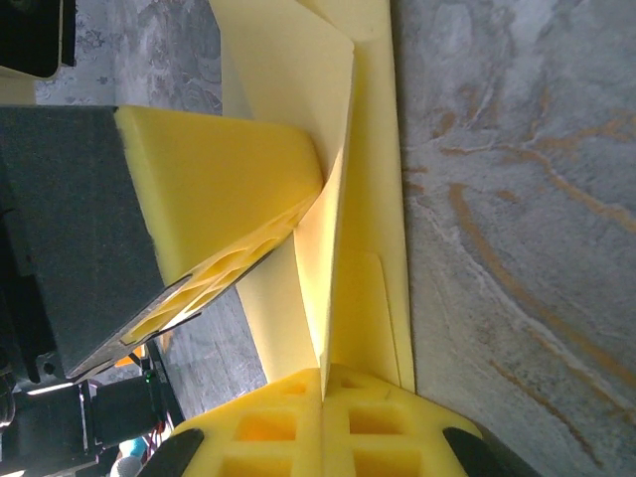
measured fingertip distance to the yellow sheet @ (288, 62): 8 cm.
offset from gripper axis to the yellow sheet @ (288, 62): Left by 1 cm, up by 7 cm.
